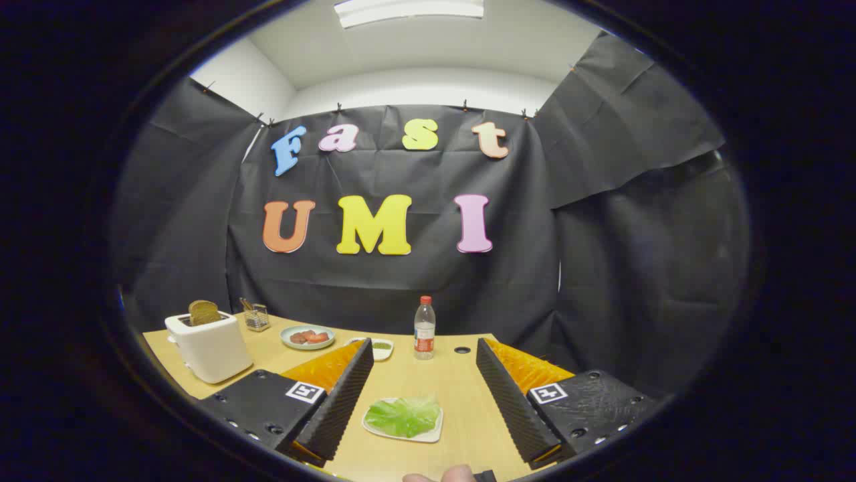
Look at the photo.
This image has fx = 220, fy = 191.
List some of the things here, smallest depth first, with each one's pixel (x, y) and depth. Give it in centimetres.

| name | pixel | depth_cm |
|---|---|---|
| plastic bottle | [424, 320] | 58.0 |
| orange letter U | [272, 239] | 92.4 |
| blue letter F | [284, 148] | 96.6 |
| purple letter I | [473, 239] | 98.9 |
| yellow letter M | [390, 219] | 100.3 |

